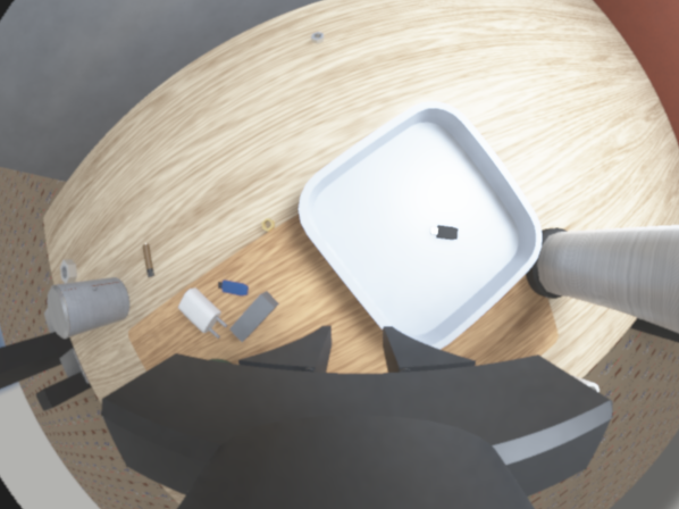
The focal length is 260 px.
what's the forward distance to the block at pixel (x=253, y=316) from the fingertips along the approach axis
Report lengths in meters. 0.101 m
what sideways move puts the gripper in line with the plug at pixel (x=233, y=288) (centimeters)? 13.9 cm left
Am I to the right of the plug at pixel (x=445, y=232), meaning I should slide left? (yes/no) No
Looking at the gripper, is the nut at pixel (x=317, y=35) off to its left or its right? Left
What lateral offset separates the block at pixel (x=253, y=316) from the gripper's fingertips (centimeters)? 11.0 cm left
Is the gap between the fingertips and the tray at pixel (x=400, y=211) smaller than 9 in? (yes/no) Yes
